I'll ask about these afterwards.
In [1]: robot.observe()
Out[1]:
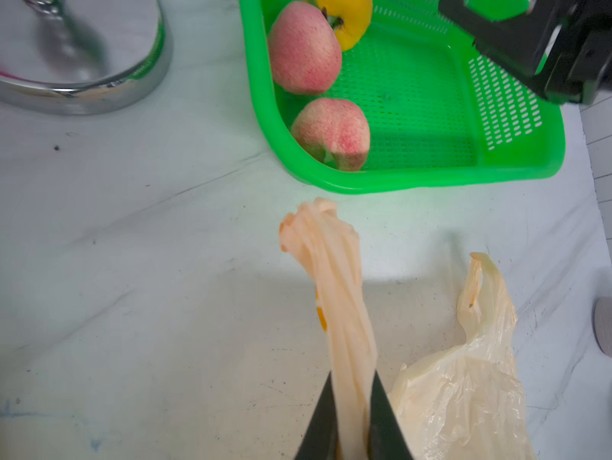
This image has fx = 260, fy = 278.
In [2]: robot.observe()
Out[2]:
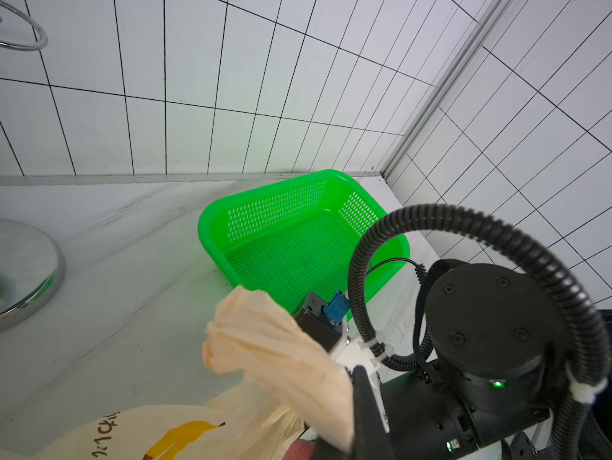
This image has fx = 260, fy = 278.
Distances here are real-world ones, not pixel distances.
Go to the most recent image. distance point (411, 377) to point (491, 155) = 67.3 cm.
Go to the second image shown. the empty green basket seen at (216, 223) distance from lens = 42.5 cm.
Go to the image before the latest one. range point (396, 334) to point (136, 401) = 22.7 cm.
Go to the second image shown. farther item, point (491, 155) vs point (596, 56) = Point (491, 155).
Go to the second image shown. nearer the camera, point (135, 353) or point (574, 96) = Point (135, 353).
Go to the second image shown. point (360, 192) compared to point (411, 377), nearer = Point (411, 377).
